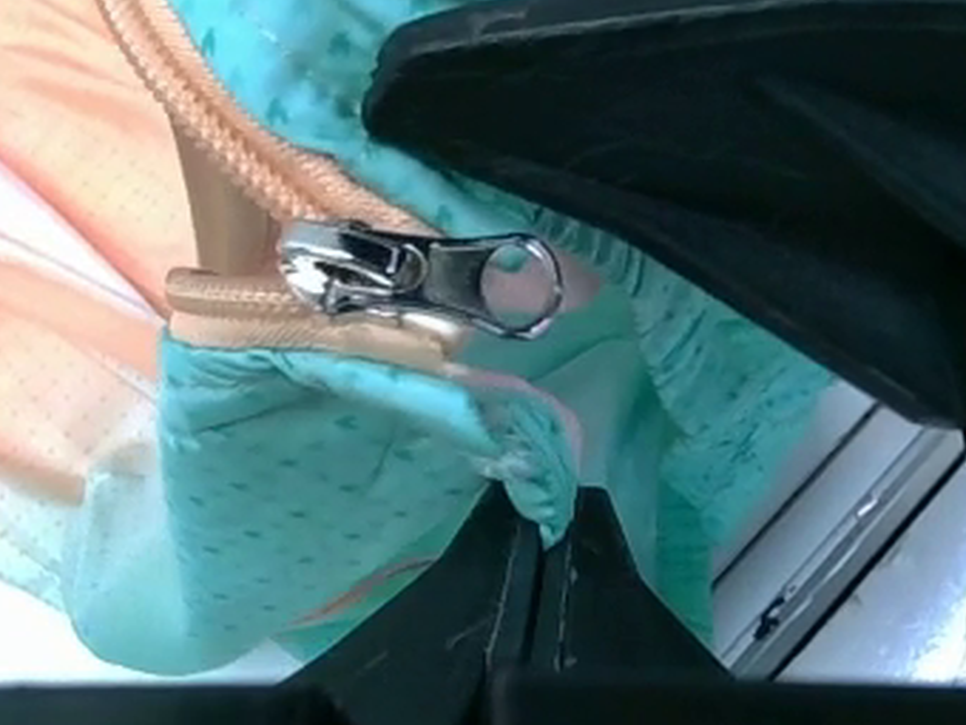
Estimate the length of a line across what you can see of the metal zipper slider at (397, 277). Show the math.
True span ≈ 3.3 cm
Endpoints: (283, 270), (564, 289)
Span in the image = √((564 - 283)² + (289 - 270)²) = 282 px
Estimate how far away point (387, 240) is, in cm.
11.6
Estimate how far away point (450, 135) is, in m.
0.113
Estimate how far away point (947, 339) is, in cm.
13.9
